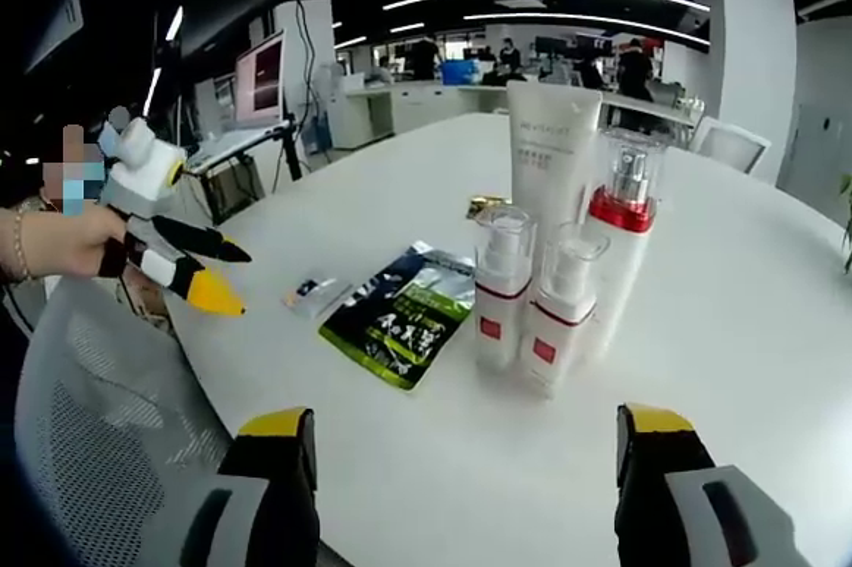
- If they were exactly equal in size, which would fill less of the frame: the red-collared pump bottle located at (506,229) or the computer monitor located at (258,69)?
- the computer monitor
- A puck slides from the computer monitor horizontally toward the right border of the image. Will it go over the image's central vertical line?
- yes
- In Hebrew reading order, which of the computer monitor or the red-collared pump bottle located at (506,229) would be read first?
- the red-collared pump bottle
